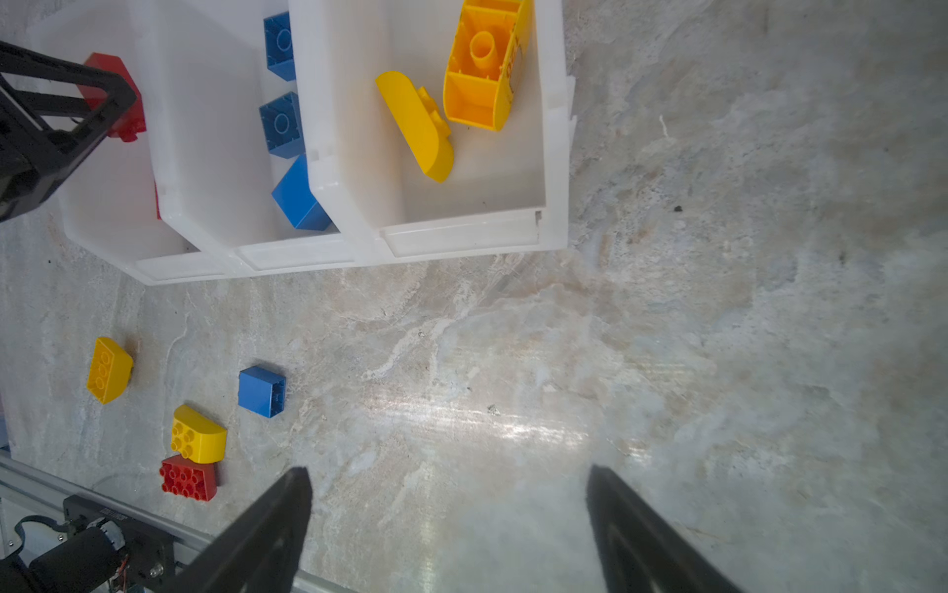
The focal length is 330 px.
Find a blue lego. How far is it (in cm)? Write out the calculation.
Position in the image: (261, 392)
Edges: (238, 389), (284, 394)
Size in pixels = √((284 - 238)² + (394 - 389)²) = 46 px
Actual size ≈ 4.2 cm
Distance from the camera = focal length · actual size / size in pixels = 330 · 4.2 / 46 = 30.1 cm
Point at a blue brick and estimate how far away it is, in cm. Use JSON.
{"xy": [297, 202], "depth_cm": 23.4}
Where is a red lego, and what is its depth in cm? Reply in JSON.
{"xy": [189, 478], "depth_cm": 33.4}
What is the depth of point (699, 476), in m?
0.203
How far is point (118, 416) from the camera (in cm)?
39.6
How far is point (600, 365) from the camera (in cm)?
21.5
